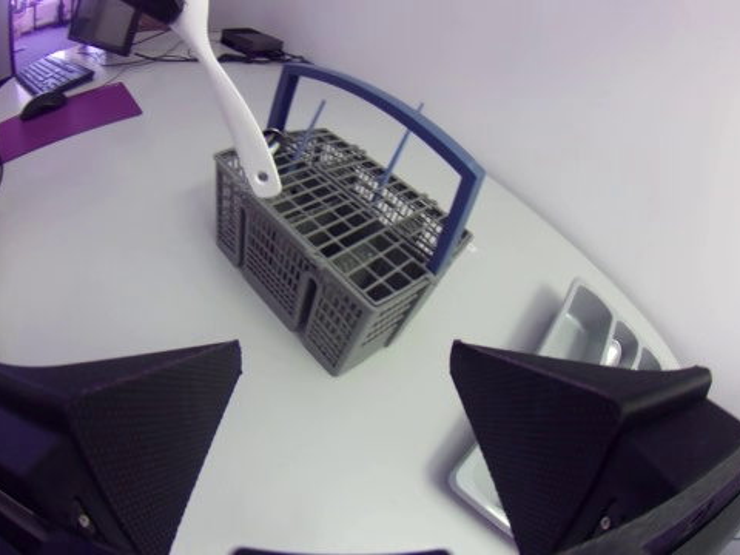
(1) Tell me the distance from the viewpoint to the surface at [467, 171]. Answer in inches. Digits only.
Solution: 8.5
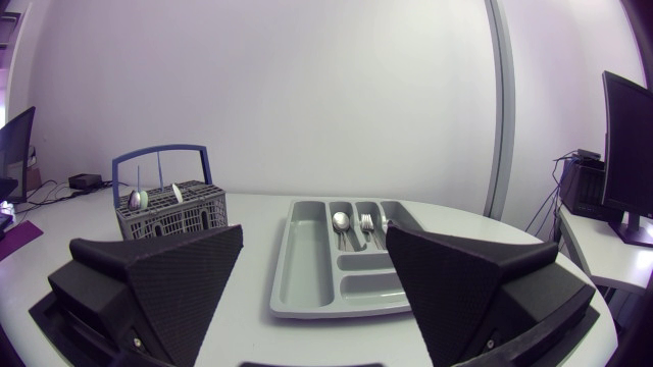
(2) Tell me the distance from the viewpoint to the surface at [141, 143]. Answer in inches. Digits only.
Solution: 31.3
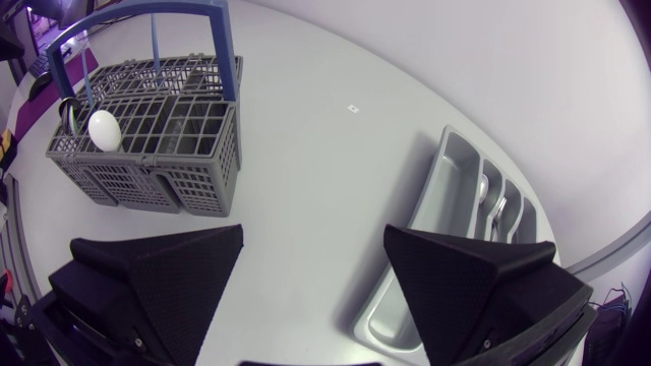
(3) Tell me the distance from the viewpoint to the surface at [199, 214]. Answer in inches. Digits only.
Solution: 9.4
